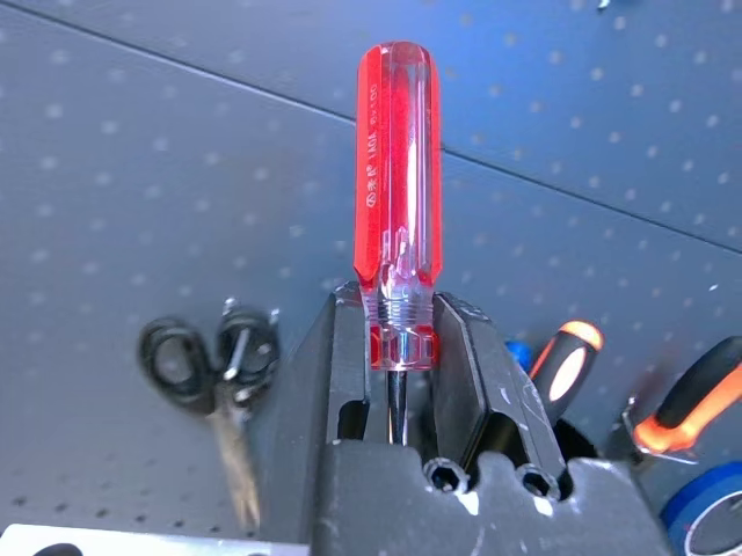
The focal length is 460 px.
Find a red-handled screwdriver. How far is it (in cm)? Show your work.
Pixel: (395, 197)
Edges: (355, 242), (441, 242)
Span in pixels = 441 - 355 = 86 px
Real span ≈ 2.2 cm
Distance = focal length · real span / span in pixels = 460 · 2.2 / 86 = 11.8 cm
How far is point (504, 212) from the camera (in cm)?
24.9
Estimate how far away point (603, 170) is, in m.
0.25
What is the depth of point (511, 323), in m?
0.27
